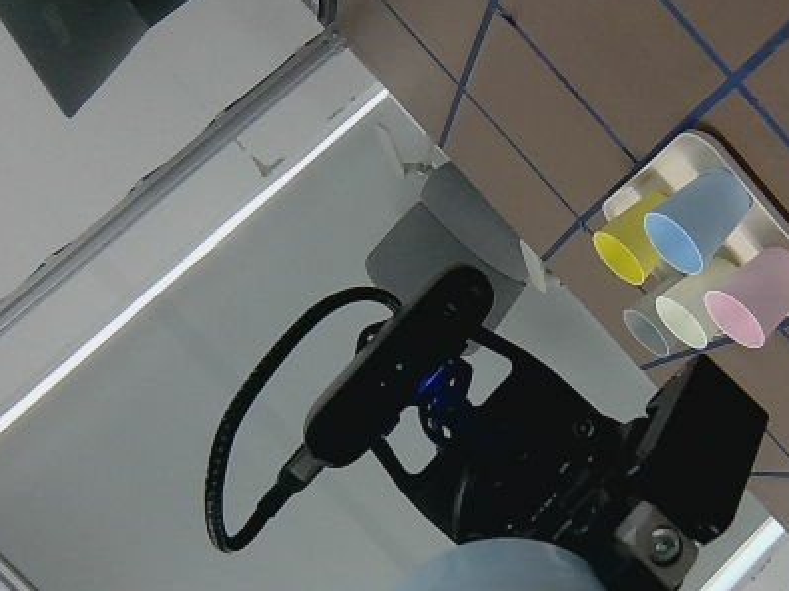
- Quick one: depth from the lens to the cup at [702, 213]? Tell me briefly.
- I'd estimate 87.8 centimetres.
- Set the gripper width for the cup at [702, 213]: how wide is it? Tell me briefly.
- That'd be about 6.3 centimetres.
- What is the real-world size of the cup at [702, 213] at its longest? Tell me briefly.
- About 9.9 centimetres.
